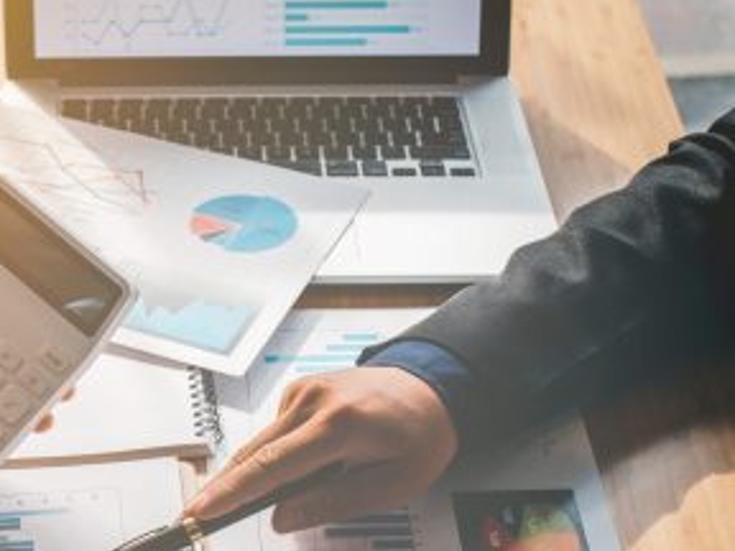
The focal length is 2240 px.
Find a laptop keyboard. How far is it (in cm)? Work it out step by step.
Position in the image: (302, 128)
Opposite edges: (62, 108), (465, 144)
Apparent span = √((465 - 62)² + (144 - 108)²) = 405 px
Physical span ≈ 23.7 cm
Distance = focal length × physical span / apparent span = 2240 × 23.7 / 405 = 131.1 cm
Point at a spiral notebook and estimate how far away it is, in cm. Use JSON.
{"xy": [116, 417], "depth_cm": 109.8}
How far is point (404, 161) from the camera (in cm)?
128.3
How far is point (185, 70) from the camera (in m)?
1.344
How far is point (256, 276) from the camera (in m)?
1.178
